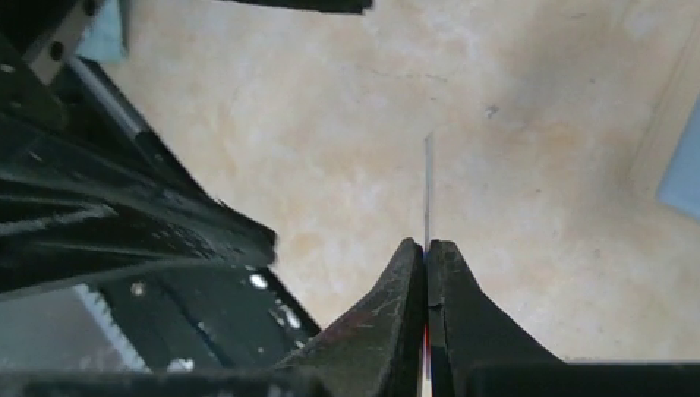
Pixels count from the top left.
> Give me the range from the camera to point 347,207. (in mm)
378 mm
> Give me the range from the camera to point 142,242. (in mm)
155 mm
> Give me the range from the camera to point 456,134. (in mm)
337 mm
